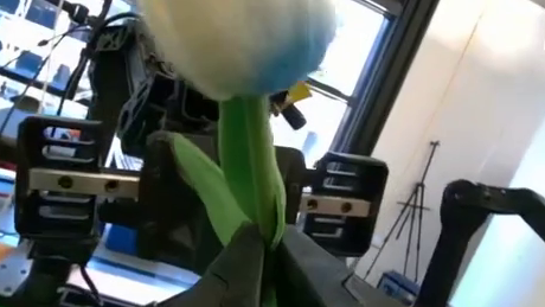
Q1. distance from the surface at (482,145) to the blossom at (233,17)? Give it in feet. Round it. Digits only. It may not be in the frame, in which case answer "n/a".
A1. 14

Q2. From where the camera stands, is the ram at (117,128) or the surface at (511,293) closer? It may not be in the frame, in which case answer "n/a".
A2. n/a

